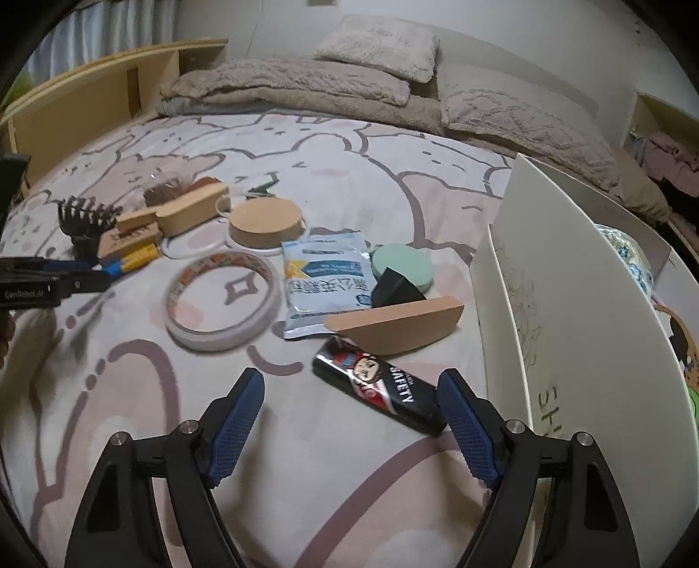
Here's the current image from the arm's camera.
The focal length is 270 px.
Looking through the camera, the white box at x=568, y=306 is about 8.9 cm away.
The camera is separated from the black tube at x=380, y=387 by 13.4 cm.
The camera is separated from the sachet at x=326, y=280 by 18.4 cm.
Judging by eye, pixel x=261, y=344 is 15.6 cm from the camera.
Pixel x=316, y=330 appears at a camera distance of 16.1 cm.
